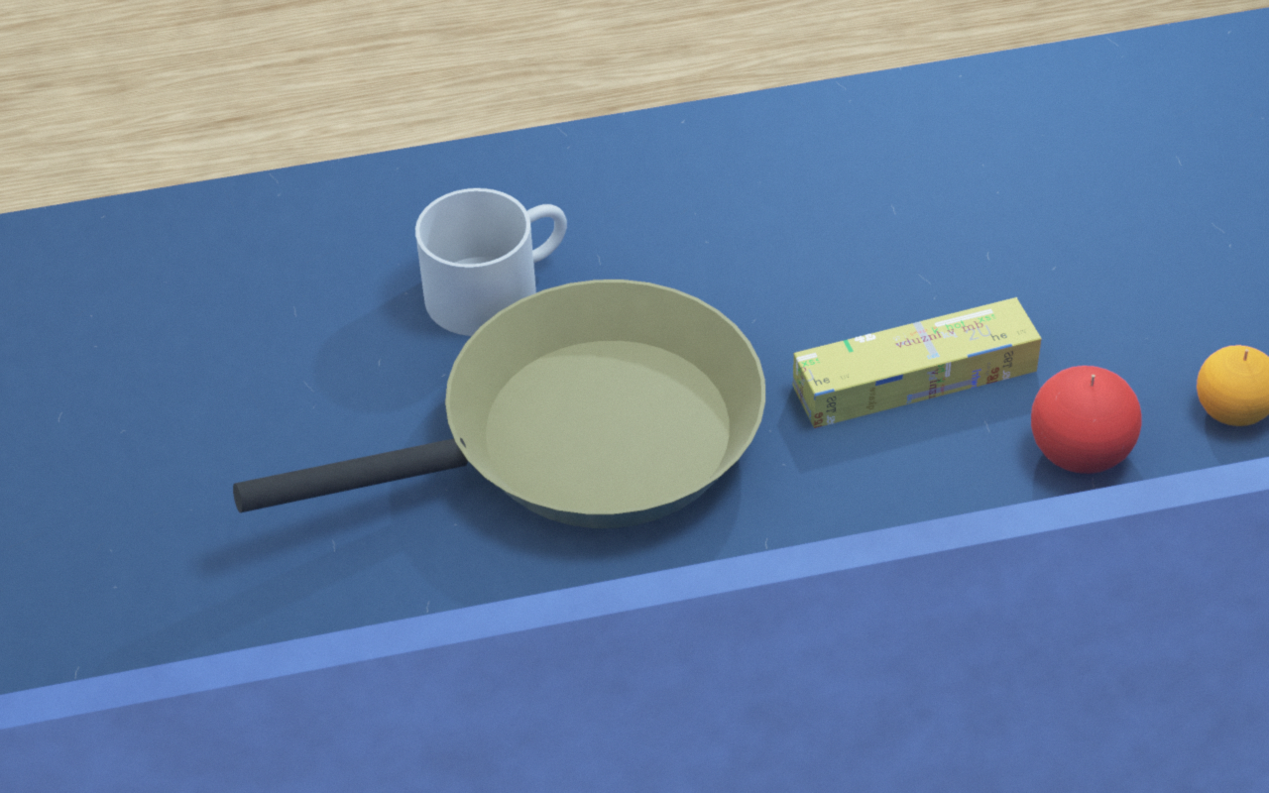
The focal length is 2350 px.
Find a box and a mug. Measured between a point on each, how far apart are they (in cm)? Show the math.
Box: pixel (915, 362), depth ≈ 178.2 cm
Mug: pixel (479, 240), depth ≈ 191.0 cm
Gap across the image ≈ 35.4 cm
Depth gap = 191.0 − 178.2 = 12.8 cm
Distance = √(gap across the image² + depth gap²) = √(35.4² + 12.8²) = 37.6 cm
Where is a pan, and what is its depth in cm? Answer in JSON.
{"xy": [579, 408], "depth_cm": 180.5}
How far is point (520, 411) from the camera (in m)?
1.805
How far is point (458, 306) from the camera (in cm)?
184.6
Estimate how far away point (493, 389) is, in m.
1.814
